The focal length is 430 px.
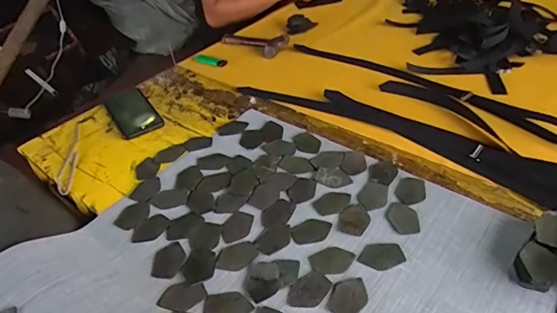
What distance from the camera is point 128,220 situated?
1.994ft

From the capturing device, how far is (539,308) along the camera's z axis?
1.549ft

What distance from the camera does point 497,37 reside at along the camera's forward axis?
2.994ft

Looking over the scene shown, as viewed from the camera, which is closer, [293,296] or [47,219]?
[293,296]

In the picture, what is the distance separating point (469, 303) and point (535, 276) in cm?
8.0

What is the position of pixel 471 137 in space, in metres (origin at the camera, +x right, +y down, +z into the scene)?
(0.313, -0.031, 0.693)

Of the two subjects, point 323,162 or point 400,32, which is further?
point 400,32

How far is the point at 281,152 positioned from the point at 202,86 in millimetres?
302

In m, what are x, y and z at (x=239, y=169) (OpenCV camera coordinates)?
(-0.061, 0.021, 0.680)

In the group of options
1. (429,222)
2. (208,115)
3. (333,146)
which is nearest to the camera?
(429,222)

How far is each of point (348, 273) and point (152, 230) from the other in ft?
0.895

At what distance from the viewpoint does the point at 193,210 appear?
0.617 metres

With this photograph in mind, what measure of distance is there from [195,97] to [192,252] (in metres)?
0.403

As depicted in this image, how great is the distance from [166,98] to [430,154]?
526 millimetres

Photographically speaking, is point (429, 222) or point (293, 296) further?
point (429, 222)

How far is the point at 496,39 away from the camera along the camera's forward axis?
91.1 cm

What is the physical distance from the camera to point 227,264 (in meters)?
0.542

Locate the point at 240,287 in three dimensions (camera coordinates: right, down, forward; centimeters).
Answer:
(-4.6, 15.8, 51.6)

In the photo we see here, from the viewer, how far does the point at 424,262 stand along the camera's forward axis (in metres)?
0.528

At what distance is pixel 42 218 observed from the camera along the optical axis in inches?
25.13

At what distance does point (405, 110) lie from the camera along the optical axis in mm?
768

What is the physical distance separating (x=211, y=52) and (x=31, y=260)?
0.655 m

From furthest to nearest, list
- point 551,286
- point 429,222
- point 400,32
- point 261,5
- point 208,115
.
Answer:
point 261,5 → point 400,32 → point 208,115 → point 429,222 → point 551,286
